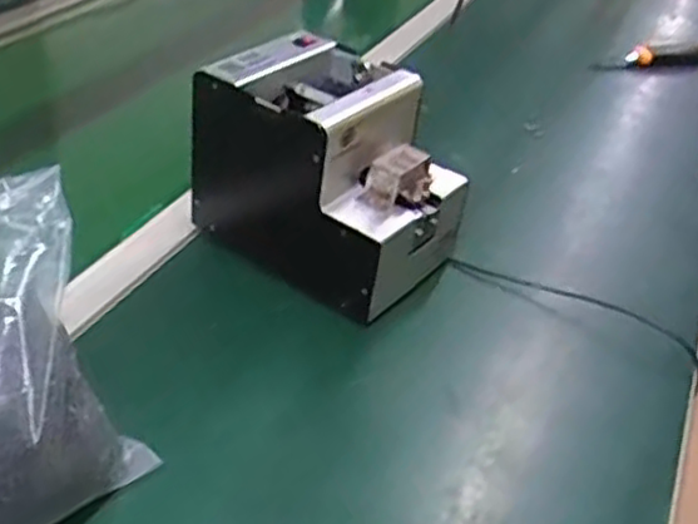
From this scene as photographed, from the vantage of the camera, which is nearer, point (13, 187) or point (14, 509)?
point (14, 509)

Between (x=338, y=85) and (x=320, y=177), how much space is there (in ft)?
0.42

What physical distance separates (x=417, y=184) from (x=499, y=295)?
10.9 centimetres

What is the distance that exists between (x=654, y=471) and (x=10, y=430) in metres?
0.38

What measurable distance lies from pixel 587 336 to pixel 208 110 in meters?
0.33

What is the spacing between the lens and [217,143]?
61.5 cm

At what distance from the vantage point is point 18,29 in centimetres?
111.7

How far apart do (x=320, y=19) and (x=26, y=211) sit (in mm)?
1947

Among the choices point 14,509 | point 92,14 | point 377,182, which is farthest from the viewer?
point 92,14

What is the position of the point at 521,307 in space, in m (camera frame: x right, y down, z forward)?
(0.131, 0.035, 0.631)

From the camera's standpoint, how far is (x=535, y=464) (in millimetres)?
520

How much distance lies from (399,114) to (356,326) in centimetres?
16.8

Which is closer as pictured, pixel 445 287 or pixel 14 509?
pixel 14 509

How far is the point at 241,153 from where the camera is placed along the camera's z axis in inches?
23.84

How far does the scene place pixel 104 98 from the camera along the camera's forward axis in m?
1.22

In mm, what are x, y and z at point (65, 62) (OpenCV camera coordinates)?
(-414, -293, 1178)

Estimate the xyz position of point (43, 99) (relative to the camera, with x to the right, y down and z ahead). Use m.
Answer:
(-0.449, -0.239, 1.181)

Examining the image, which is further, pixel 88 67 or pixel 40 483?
pixel 88 67

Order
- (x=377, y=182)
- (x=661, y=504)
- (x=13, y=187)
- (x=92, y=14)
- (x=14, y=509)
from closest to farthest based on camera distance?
1. (x=14, y=509)
2. (x=13, y=187)
3. (x=661, y=504)
4. (x=377, y=182)
5. (x=92, y=14)

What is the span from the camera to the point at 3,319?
413mm

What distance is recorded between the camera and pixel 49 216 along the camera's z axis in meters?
0.44

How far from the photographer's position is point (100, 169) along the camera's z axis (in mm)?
1245

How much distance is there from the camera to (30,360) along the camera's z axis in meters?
0.41
